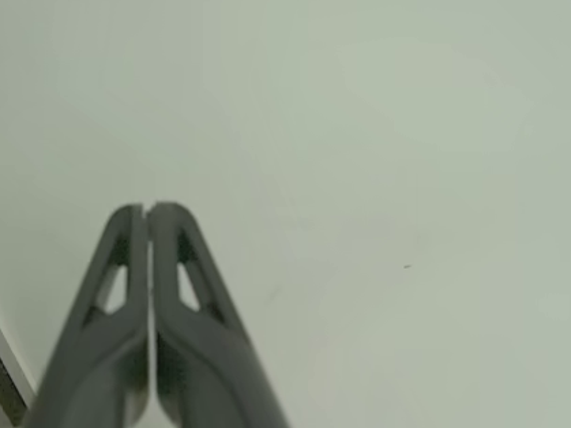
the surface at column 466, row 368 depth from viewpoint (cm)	94.8
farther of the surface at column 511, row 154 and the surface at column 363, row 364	surface at column 363, row 364
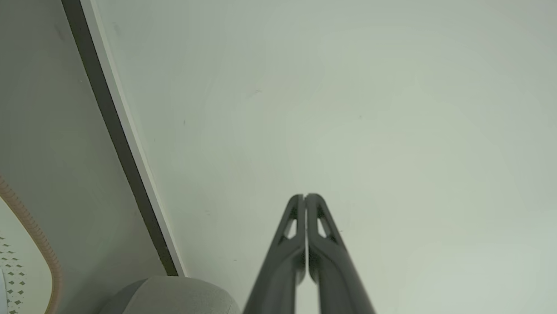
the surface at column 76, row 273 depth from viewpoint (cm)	60.1
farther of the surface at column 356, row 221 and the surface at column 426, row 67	surface at column 356, row 221
